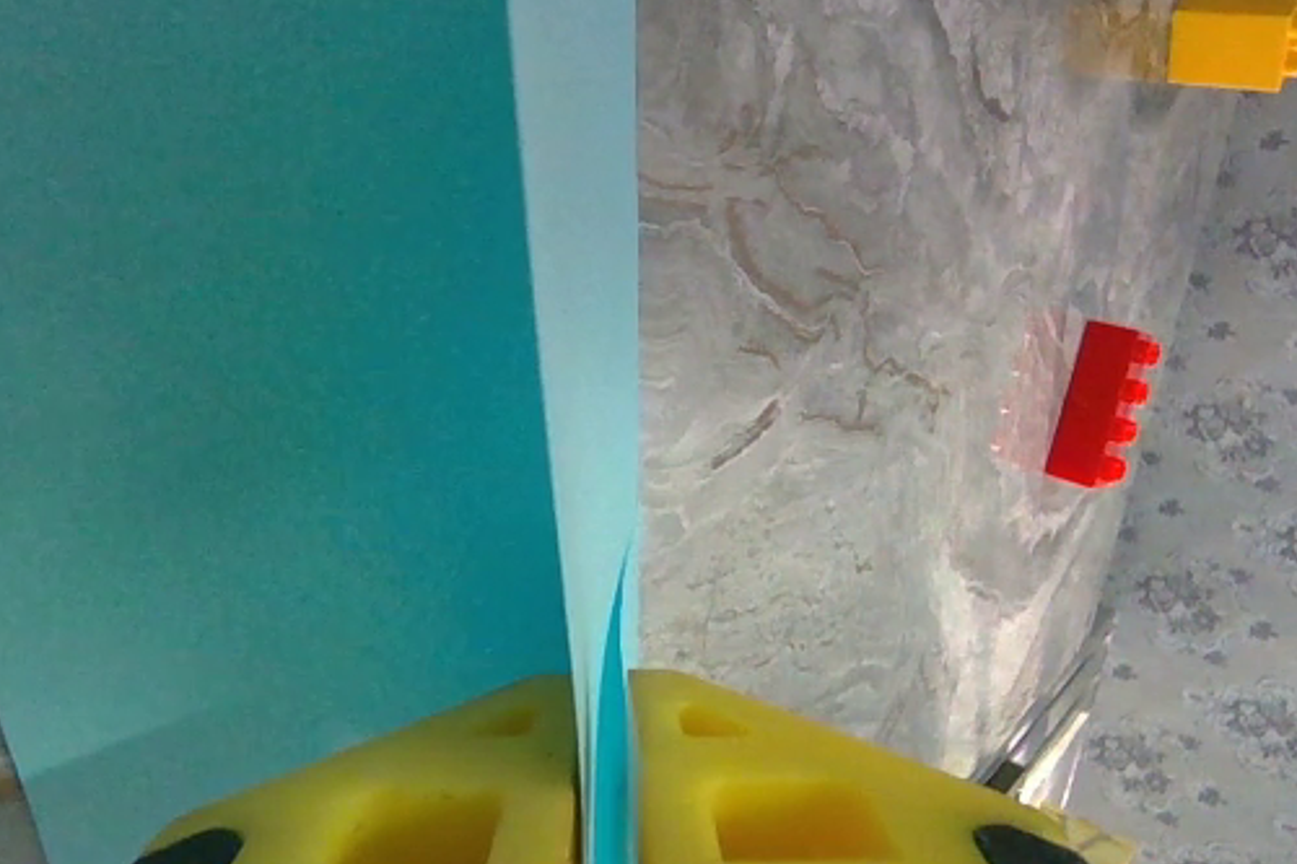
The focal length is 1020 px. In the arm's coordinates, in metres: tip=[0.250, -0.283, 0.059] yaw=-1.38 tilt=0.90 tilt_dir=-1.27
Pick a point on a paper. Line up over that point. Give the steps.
Paper: pixel (169, 94)
Spot straight below the gripper: (341, 581)
Error right in the image ≈ -0.010 m
Error up in the image ≈ 0.055 m
Image right, in the arm's axes = (cos(yaw), sin(yaw)) = (cos(-1.38), sin(-1.38)) = (0.190, -0.982)
Image up, in the arm's axes = (-sin(yaw), cos(yaw)) = (0.982, 0.190)
Move = error right × image right + error up × image up = -0.010 × (0.190, -0.982) + 0.055 × (0.982, 0.190) = (0.052, 0.020) m
New position = tip + move = (0.250, -0.283) + (0.052, 0.020) = (0.302, -0.263) m
Distance to move = √(0.052² + 0.020²) = 0.056 m
Lined up already (within 0.02 m)? 0.056 ≥ 0.02, so no
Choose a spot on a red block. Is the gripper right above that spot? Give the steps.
Red block: pixel (1114, 354)
Spot straight below the gripper: (341, 581)
Error right in the image ≈ 0.351 m
Error up in the image ≈ -0.077 m (measured parallel to the ground, though from here the point appears above the landing spot)
Image right, in the arm's axes = (cos(yaw), sin(yaw)) = (cos(-1.38), sin(-1.38)) = (0.190, -0.982)
Image up, in the arm's axes = (-sin(yaw), cos(yaw)) = (0.982, 0.190)
Move = error right × image right + error up × image up = 0.351 × (0.190, -0.982) + (-0.077) × (0.982, 0.190) = (-0.009, -0.359) m
New position = tip + move = (0.250, -0.283) + (-0.009, -0.359) = (0.241, -0.642) m
Distance to move = √((-0.009)² + (-0.359)²) = 0.359 m
Lined up (within 0.02 m)? 0.359 ≥ 0.02, so no
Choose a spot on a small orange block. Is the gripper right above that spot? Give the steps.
Small orange block: pixel (1241, 32)
Spot straight below the gripper: (341, 581)
Error right in the image ≈ 0.391 m
Error up in the image ≈ 0.041 m
Image right, in the arm's axes = (cos(yaw), sin(yaw)) = (cos(-1.38), sin(-1.38)) = (0.190, -0.982)
Image up, in the arm's axes = (-sin(yaw), cos(yaw)) = (0.982, 0.190)
Move = error right × image right + error up × image up = 0.391 × (0.190, -0.982) + 0.041 × (0.982, 0.190) = (0.115, -0.376) m
New position = tip + move = (0.250, -0.283) + (0.115, -0.376) = (0.365, -0.659) m
Distance to move = √(0.115² + (-0.376)²) = 0.393 m
Lined up (within 0.02 m)? 0.393 ≥ 0.02, so no
